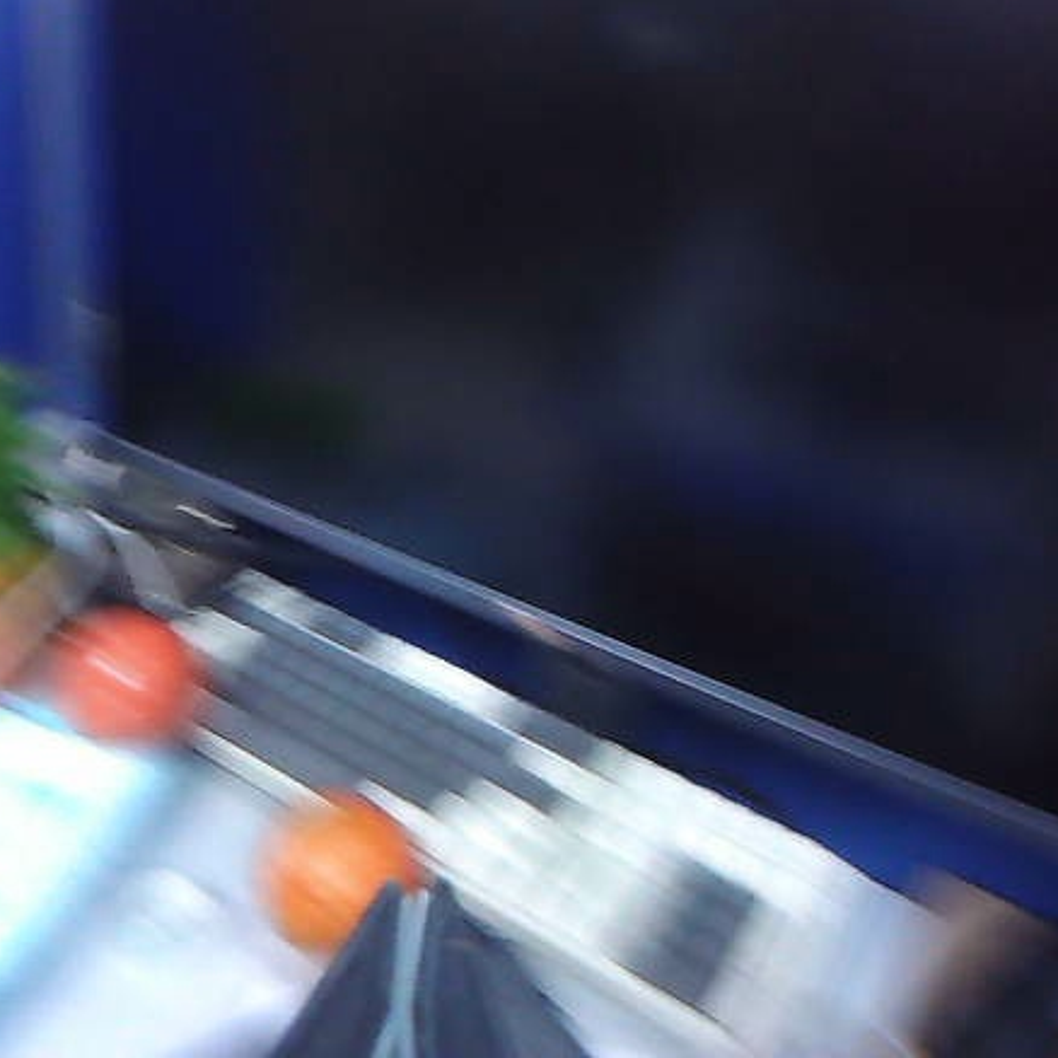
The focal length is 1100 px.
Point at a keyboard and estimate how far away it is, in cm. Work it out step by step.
Position in the image: (682, 899)
Endpoints: (213, 671), (837, 983)
Span in the image = sqrt((837 - 213)^2 + (983 - 671)^2) = 698 px
True span: about 40.4 cm
Distance from the camera = focal length * true span / span in the image = 1100 * 40.4 / 698 = 63.7 cm
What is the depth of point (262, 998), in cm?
53.9
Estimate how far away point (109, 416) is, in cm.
66.7
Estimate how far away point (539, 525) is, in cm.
54.5
